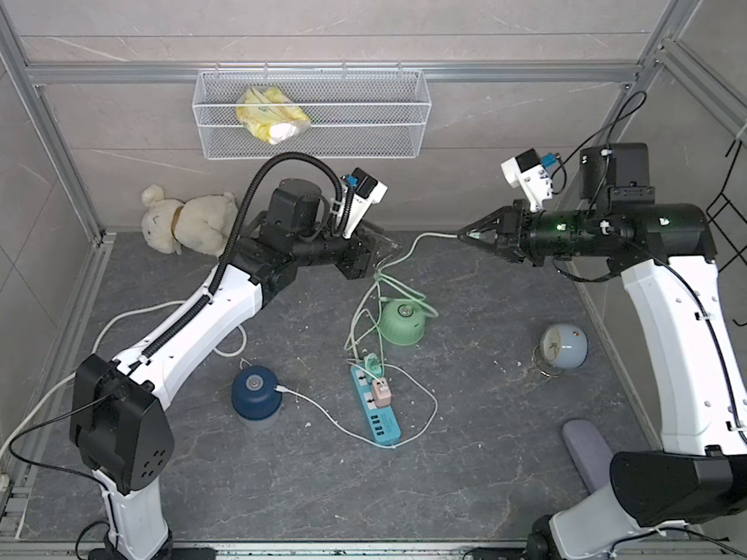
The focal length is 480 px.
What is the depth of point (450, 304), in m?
1.089
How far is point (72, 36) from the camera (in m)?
0.898
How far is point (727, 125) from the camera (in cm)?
74.5
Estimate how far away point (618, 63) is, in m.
0.937
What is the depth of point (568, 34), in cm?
89.5
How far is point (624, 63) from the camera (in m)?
0.939
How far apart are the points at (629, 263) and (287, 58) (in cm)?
69.7
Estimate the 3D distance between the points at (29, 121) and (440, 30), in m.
0.829
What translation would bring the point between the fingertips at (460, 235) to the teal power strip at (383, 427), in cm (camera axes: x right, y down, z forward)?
-7.8, 33.4, 18.4
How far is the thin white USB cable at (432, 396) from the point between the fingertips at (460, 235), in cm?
38.5
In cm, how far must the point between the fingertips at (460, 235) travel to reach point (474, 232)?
2.2
